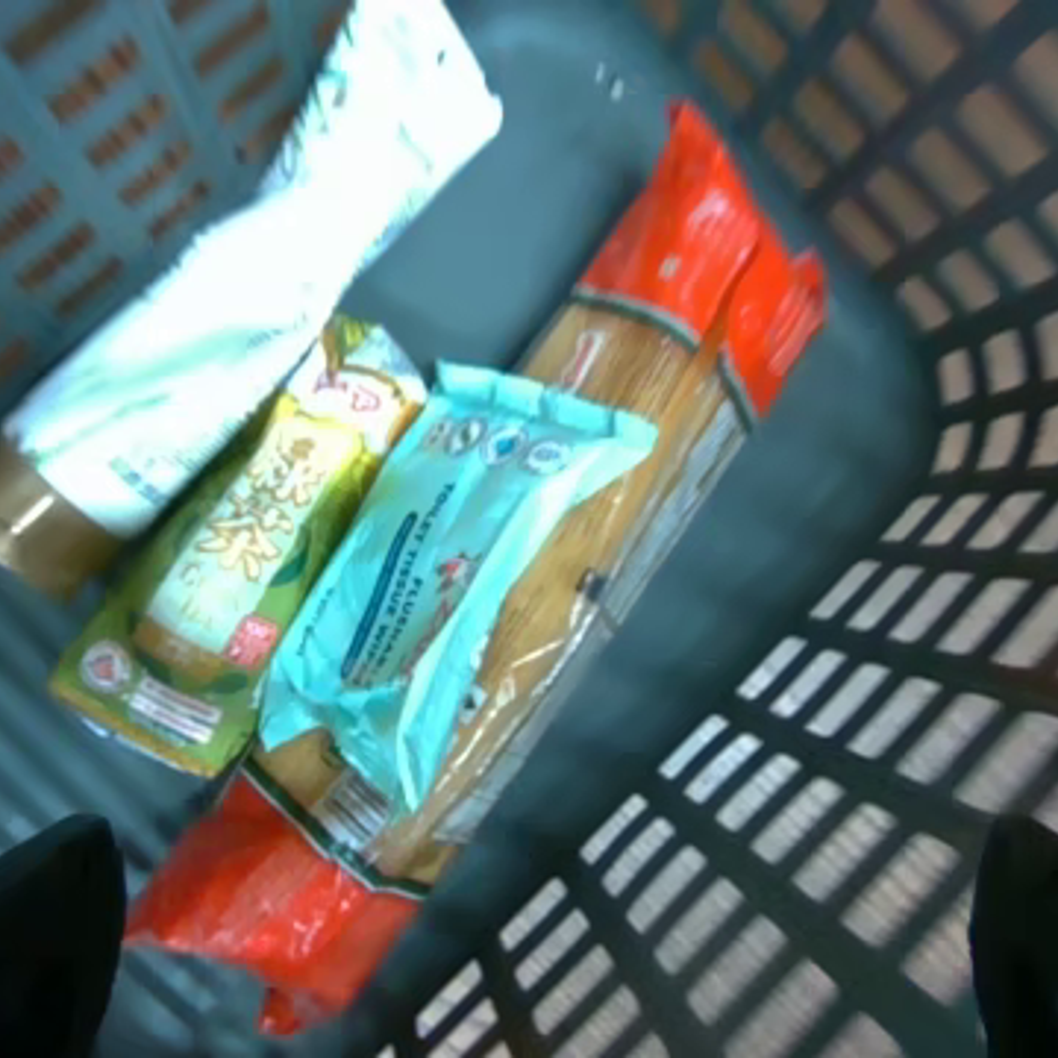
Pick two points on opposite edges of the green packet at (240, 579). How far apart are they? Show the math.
Physical span ≈ 13.6 cm
Opposite edges: (127, 739), (401, 356)
Apparent span = √((401 − 127)² + (739 − 356)²) = 471 px
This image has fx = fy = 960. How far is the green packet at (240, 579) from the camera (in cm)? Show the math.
Depth = focal length × physical span ÷ apparent span = 960 × 13.6 ÷ 471 = 27.7 cm
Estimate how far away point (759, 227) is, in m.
0.292
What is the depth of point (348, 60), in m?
0.278
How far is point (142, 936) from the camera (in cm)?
25.4
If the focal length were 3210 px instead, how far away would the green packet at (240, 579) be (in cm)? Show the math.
Depth = focal length × physical span ÷ apparent span = 3210 × 13.6 ÷ 471 = 92.7 cm
